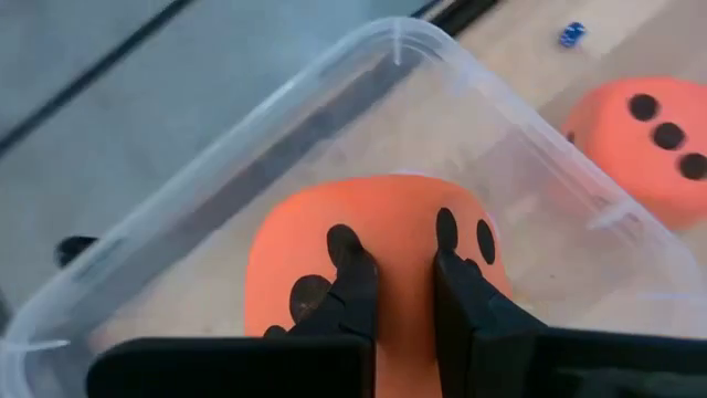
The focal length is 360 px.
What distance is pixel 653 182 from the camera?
0.673 ft

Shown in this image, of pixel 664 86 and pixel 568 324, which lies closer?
pixel 664 86

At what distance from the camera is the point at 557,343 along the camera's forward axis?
36 millimetres

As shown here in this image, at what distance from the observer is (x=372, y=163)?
30.3 centimetres

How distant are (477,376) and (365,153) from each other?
10.31 inches

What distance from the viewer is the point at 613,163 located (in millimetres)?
211

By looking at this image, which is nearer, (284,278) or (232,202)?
(284,278)

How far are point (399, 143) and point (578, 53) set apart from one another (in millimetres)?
172

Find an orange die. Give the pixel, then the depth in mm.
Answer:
(380, 226), 98 mm

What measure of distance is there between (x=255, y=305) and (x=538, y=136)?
0.424 ft

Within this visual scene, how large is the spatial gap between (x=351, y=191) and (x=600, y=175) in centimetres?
10.5

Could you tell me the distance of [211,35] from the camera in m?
1.27

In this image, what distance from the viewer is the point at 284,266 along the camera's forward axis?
0.12 meters

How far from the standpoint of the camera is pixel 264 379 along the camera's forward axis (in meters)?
0.04

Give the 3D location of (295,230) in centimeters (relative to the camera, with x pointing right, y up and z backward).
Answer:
(-1.9, -0.9, -11.3)

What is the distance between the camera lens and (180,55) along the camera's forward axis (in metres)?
1.27

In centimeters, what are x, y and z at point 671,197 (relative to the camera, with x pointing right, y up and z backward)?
(18.0, 0.3, -20.3)

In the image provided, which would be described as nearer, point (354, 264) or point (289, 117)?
point (354, 264)
